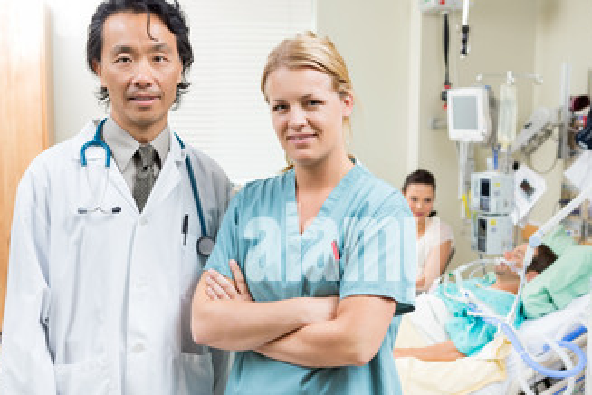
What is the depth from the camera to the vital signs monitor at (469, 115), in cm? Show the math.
Edge pixels: (469, 86), (469, 143)
Actual span across the line of sight ≈ 26.8 cm
Span in the image = 143 - 86 = 57 px
Focal length ≈ 790 px
Distance = focal length · actual span / span in the image = 790 · 26.8 / 57 = 371.4 cm
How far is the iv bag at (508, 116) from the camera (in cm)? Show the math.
Edge pixels: (509, 82), (505, 150)
Actual span across the line of sight ≈ 30.8 cm
Span in the image = √((509 - 505)² + (150 - 82)²) = 68 px
Distance = focal length · actual span / span in the image = 790 · 30.8 / 68 = 357.8 cm
